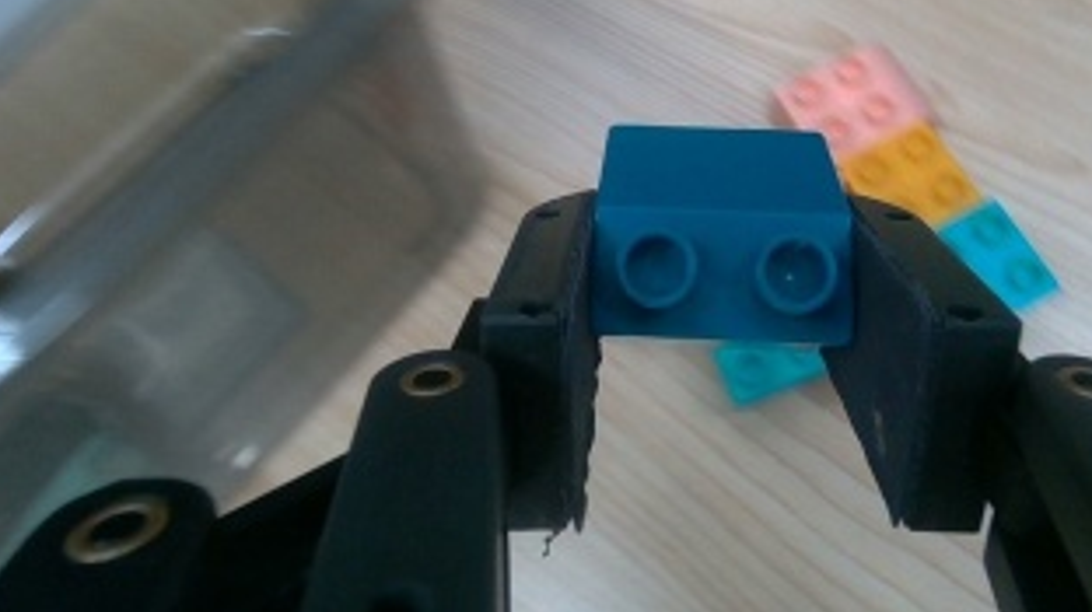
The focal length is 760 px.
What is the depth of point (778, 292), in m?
0.096
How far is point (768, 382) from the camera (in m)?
0.210
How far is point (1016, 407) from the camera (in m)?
0.071
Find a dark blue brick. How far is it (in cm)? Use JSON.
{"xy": [719, 264], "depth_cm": 9.6}
